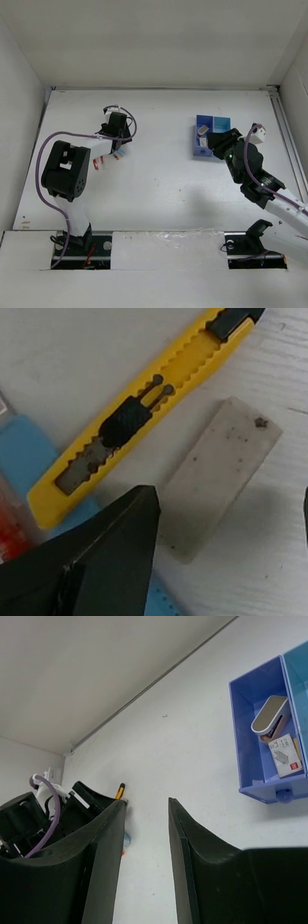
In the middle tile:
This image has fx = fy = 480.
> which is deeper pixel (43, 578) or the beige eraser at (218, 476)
the beige eraser at (218, 476)
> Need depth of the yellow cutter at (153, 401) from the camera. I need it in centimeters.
15.6 centimeters
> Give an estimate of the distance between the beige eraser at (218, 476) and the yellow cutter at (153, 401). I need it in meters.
0.034 meters
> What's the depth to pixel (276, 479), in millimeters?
165 millimeters
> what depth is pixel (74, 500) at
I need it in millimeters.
158 millimeters
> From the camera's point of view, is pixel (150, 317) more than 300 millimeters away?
no
